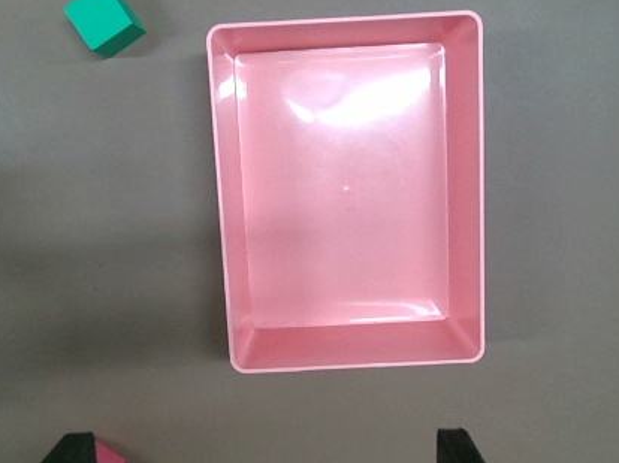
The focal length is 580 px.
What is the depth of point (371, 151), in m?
0.618
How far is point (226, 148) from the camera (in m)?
0.560
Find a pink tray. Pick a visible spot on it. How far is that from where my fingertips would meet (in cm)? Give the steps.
Where the fingertips would meet: pixel (267, 438), depth: about 16.4 cm
Pink tray: pixel (465, 196), depth: about 56.8 cm
Forward = object depth - fingertip depth = 56.8 - 16.4 = 40.4 cm
Right of the fingertips: about 16.8 cm
Down from the fingertips: about -9.1 cm
Total distance = sqrt(forward^2 + right^2 + down^2) = sqrt(40.4^2 + 16.8^2 + (-9.1)^2) = 44.7 cm
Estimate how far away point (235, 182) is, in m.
0.592
